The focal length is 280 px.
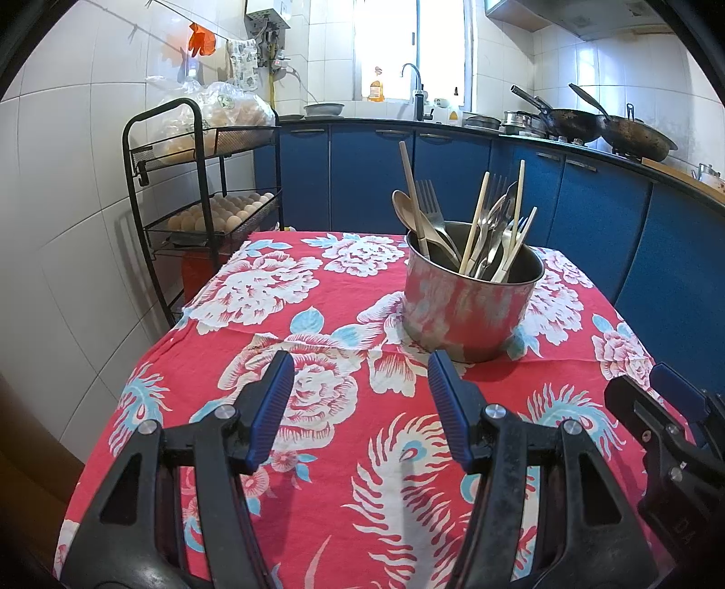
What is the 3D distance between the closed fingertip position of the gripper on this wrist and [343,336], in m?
0.113

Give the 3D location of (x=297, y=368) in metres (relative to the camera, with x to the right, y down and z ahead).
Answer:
(-0.048, 0.063, 0.210)

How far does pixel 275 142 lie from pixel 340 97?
108.4 cm

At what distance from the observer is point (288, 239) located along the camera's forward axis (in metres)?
0.428

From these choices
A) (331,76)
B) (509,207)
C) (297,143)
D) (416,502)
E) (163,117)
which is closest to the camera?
(416,502)

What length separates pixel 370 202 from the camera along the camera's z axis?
4.177ft

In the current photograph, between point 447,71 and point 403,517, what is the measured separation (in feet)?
6.792

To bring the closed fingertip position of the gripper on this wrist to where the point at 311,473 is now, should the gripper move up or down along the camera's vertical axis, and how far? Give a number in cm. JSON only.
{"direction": "down", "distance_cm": 7.4}

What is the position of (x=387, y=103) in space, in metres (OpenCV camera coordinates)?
(0.187, -1.169, 1.464)

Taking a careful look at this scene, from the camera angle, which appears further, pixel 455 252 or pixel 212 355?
pixel 455 252

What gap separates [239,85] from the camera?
0.768 meters

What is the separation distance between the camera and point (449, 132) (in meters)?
1.078

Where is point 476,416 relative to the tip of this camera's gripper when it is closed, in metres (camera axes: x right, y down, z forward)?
(0.037, 0.004, -0.057)

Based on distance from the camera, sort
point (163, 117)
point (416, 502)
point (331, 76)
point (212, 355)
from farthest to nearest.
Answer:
point (331, 76) → point (163, 117) → point (212, 355) → point (416, 502)

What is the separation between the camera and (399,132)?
109.5 cm

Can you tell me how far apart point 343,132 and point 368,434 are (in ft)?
4.039

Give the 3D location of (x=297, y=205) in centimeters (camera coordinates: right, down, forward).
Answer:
(-29.2, -40.6, 128.3)

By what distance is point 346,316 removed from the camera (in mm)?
266

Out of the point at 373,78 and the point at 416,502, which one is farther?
the point at 373,78

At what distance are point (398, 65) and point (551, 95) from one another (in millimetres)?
1016

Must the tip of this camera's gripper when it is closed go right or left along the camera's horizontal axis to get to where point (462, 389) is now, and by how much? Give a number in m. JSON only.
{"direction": "right", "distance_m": 0.037}

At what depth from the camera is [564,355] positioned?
21.2cm

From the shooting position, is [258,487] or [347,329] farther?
[347,329]

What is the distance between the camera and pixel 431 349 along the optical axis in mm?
223

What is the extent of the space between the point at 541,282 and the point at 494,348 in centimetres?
19.8

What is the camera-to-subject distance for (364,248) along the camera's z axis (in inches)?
15.81

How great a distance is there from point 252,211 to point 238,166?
0.609 meters
